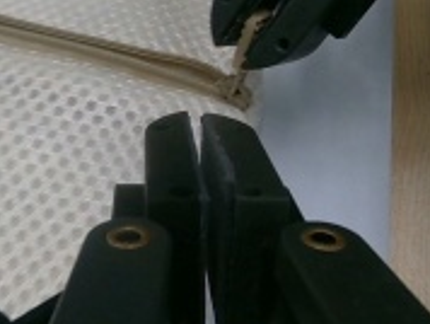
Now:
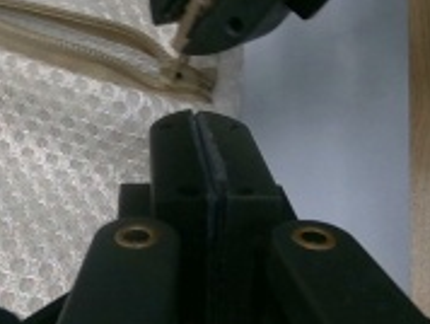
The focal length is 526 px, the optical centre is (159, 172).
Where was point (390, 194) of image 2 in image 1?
[375, 185]
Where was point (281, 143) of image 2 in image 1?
[283, 143]
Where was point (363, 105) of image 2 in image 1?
[354, 111]
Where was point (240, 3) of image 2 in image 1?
moved
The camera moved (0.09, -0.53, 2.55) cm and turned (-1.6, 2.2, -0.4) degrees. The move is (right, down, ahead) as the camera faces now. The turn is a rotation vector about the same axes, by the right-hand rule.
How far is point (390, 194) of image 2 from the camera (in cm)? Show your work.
Same point in image 1: (375, 185)
Lens distortion: small
With the camera's turn undone = (375, 185) rotated by (1.6, -2.2, 0.4) degrees = (352, 172)
Parallax in x = 352 - 390 = -38 px
Pixels from centre = 352 - 159 = 193 px
Depth = (focal length * move right - pixels from centre * move ahead) / parallax = (526 * 0.09 - 193 * 2.55) / (-38) = (47.34 - 492.15) / (-38) = -444.81 / (-38) = 11.7 cm
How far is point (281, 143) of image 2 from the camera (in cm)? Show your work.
Same point in image 1: (283, 143)
Lens distortion: small
With the camera's turn undone = (283, 143) rotated by (1.6, -2.2, 0.4) degrees = (262, 129)
Parallax in x = 262 - 281 = -19 px
Pixels from centre = 262 - 159 = 103 px
Depth = (focal length * move right - pixels from centre * move ahead) / parallax = (526 * 0.09 - 103 * 2.55) / (-19) = (47.34 - 262.65) / (-19) = -215.31 / (-19) = 11.3 cm
